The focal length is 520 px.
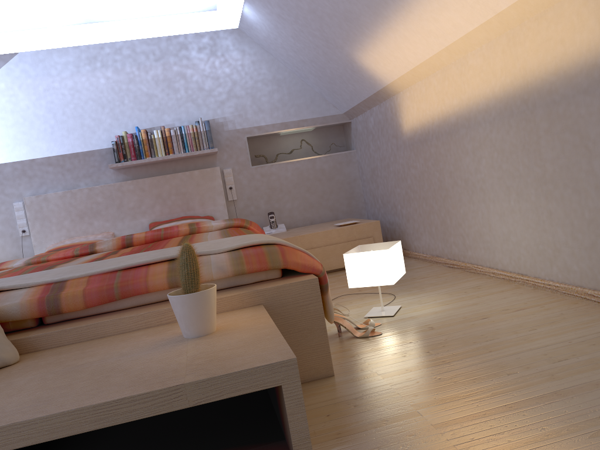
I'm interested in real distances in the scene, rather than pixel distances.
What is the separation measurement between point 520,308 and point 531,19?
126 cm

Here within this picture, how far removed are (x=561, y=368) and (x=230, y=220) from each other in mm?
2538

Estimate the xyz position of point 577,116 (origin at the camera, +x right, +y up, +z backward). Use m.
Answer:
(1.12, 0.44, -2.10)

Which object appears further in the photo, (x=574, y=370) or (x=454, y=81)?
(x=454, y=81)

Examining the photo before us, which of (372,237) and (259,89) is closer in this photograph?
(372,237)

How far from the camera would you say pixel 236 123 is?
15.6 ft

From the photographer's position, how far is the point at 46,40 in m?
4.42

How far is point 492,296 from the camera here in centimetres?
254

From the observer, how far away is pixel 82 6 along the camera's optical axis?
13.4 feet

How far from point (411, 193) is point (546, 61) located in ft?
5.67

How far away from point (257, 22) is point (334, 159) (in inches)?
55.4

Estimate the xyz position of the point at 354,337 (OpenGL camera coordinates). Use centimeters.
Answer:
(24, -49, -226)

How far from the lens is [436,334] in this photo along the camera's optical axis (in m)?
2.10

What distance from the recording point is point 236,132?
15.6 ft

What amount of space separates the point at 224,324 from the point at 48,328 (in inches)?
24.6

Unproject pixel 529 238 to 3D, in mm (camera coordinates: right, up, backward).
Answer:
(1130, -65, -2560)

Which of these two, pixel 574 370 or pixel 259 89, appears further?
pixel 259 89

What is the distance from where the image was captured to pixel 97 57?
14.8 feet

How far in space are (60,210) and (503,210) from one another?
3.51 meters

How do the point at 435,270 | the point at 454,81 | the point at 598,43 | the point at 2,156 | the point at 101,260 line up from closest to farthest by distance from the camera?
1. the point at 598,43
2. the point at 101,260
3. the point at 454,81
4. the point at 435,270
5. the point at 2,156

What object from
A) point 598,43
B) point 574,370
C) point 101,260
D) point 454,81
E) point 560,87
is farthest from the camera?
point 454,81

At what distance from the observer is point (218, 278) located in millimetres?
1850

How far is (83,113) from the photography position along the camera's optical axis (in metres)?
4.50
